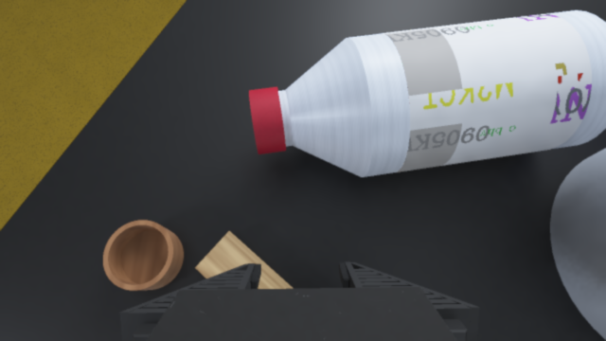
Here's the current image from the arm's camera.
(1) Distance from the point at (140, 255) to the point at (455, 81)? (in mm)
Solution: 163
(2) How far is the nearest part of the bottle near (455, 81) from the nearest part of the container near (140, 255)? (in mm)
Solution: 55
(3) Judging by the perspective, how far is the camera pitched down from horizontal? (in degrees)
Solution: 72
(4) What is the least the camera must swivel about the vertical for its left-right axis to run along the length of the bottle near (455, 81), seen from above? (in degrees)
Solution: 9
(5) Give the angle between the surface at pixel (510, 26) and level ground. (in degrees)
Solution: 29
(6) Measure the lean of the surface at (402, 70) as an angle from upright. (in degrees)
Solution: 86
